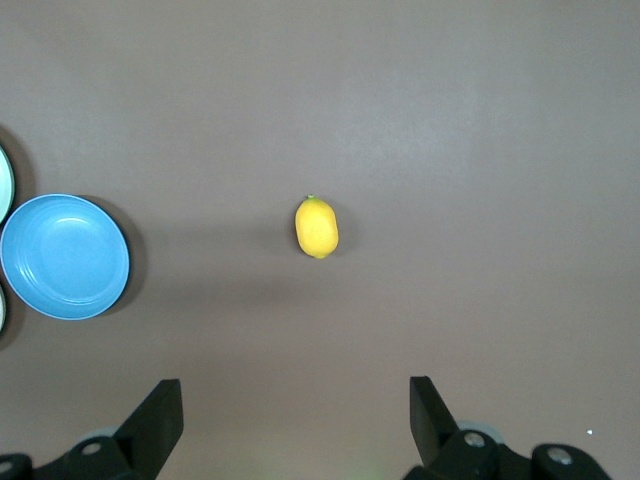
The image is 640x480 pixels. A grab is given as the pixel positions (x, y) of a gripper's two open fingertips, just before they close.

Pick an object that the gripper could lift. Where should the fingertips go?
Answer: [[290, 231], [343, 220]]

